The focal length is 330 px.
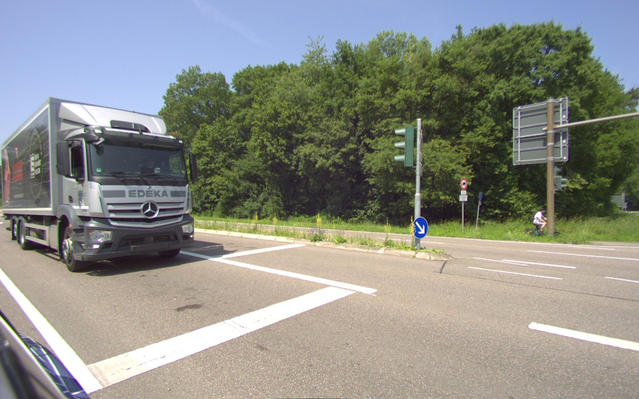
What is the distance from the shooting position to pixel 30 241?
10.3 meters

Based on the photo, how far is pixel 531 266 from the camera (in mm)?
7873

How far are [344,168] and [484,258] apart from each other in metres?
21.8

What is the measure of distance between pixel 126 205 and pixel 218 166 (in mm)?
38255

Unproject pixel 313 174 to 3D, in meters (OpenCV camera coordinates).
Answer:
(-0.09, -2.25, 31.46)

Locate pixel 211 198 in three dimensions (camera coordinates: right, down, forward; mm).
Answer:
(-13242, 1, 42805)

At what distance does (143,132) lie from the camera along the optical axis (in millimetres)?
9508

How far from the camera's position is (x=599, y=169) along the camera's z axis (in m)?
25.9

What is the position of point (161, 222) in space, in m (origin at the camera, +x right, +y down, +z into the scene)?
(-3.57, 0.54, 7.75)

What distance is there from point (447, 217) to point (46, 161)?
92.9 ft

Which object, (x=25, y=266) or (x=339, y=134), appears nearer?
(x=25, y=266)

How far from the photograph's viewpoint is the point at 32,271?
7227 millimetres

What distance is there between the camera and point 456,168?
22.7 metres

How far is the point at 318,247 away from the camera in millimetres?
10352

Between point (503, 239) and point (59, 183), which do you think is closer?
point (59, 183)

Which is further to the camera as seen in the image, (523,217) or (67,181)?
(523,217)

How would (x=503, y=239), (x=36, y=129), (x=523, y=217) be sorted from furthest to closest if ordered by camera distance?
(x=523, y=217), (x=503, y=239), (x=36, y=129)

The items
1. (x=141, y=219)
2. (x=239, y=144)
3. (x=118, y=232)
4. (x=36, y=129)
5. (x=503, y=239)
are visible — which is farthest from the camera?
(x=239, y=144)

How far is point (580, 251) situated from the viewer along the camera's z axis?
11.6m

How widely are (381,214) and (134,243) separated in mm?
23903

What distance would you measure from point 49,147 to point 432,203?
86.1ft

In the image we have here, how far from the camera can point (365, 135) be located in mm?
30301

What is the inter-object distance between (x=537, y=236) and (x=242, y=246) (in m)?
14.6
